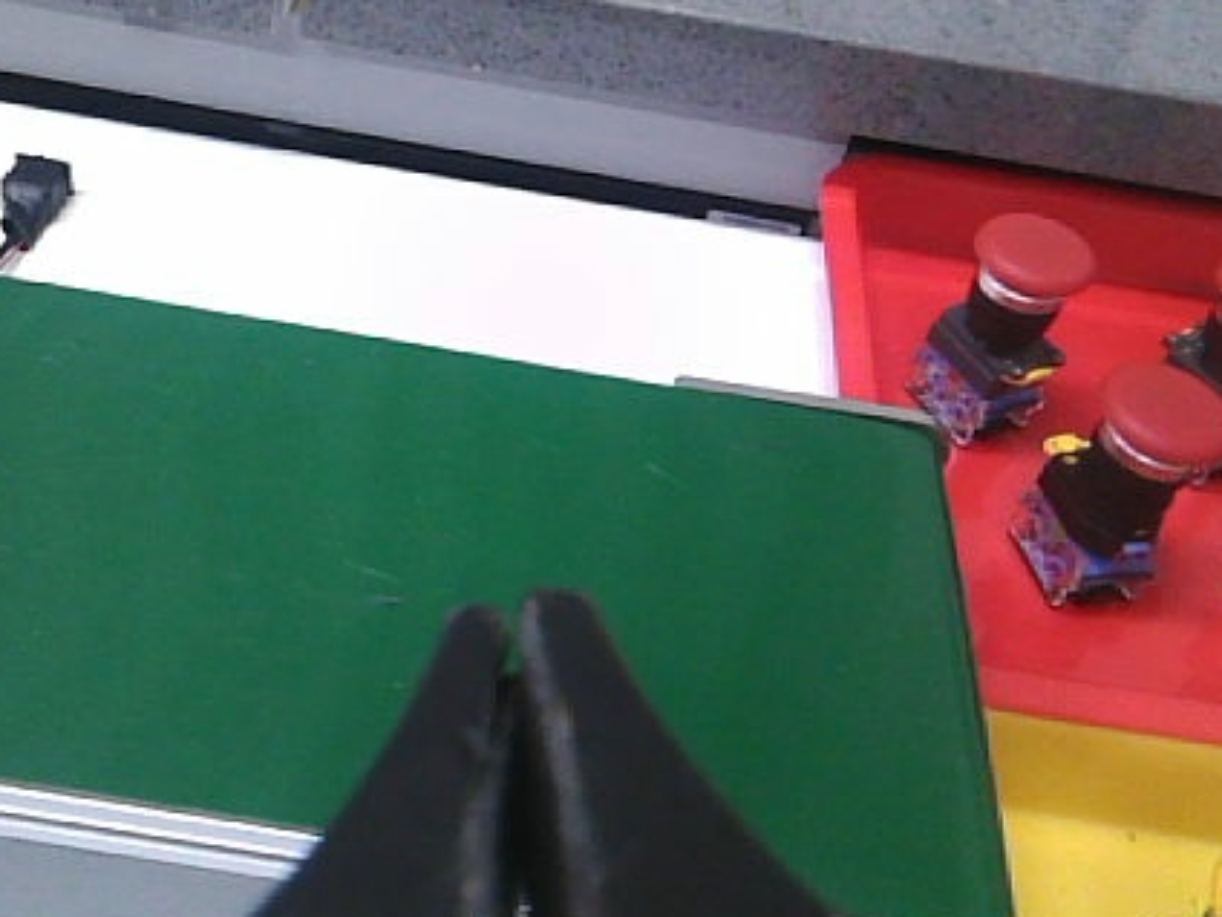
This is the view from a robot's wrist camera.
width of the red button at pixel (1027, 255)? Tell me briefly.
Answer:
It measures about 4 cm.
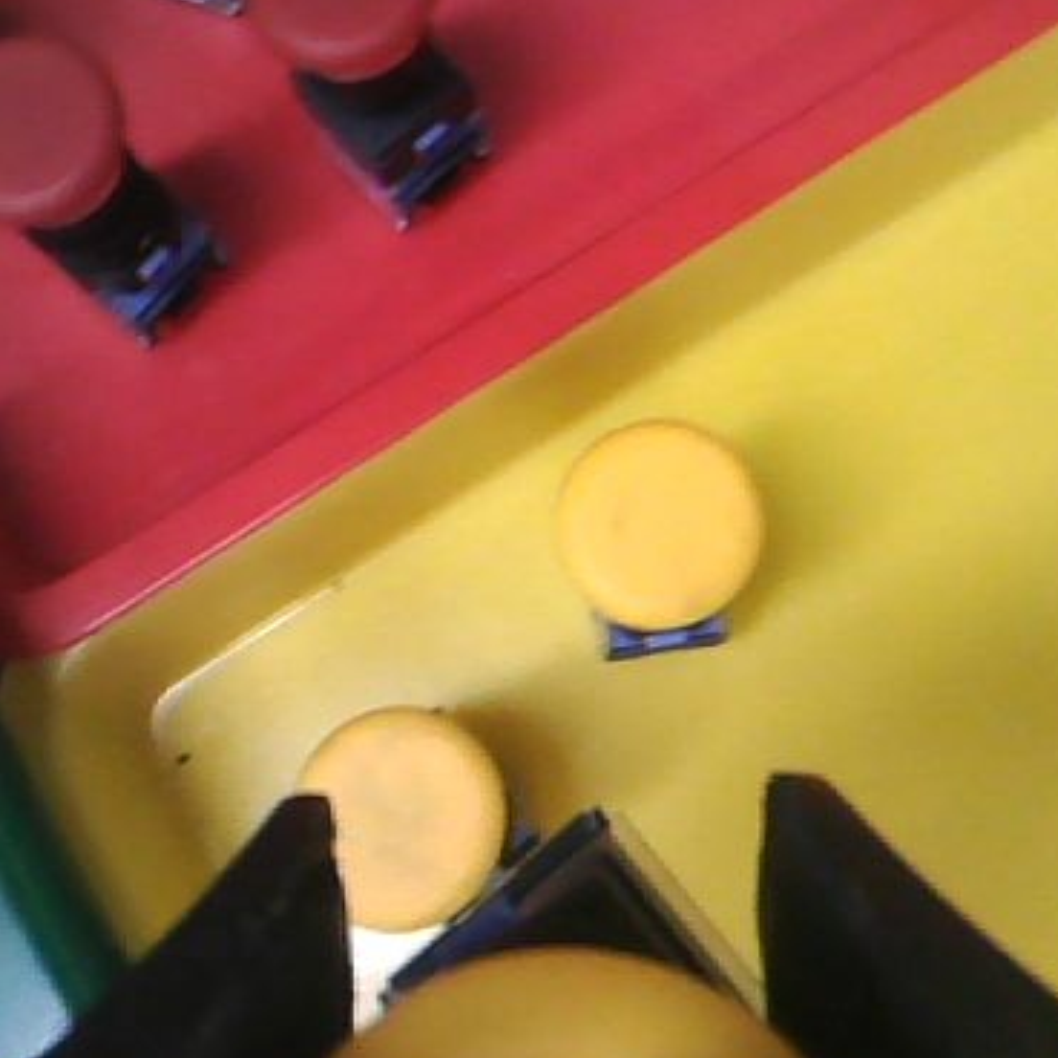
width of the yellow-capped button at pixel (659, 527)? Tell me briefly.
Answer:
It measures about 4 cm.
